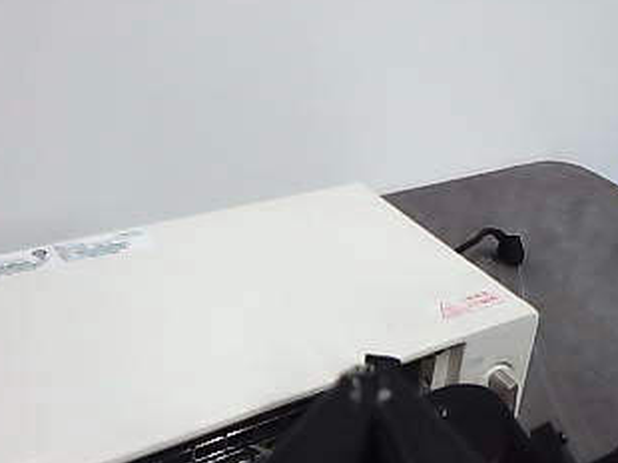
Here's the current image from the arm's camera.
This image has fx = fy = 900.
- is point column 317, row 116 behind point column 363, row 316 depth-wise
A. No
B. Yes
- B
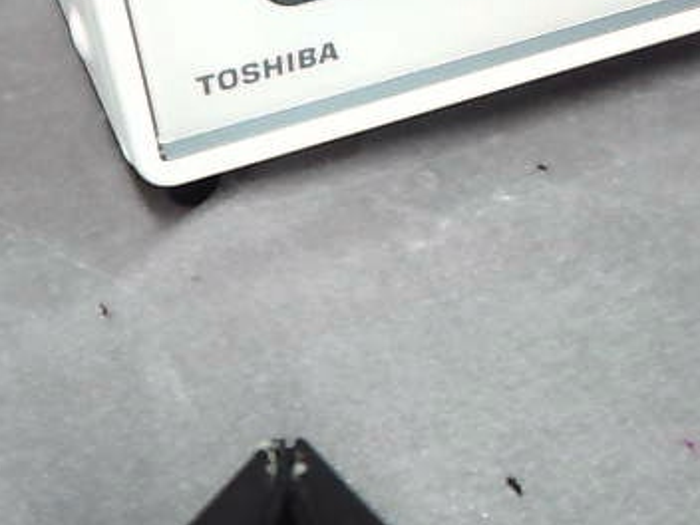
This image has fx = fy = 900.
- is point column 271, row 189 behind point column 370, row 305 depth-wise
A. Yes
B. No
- A
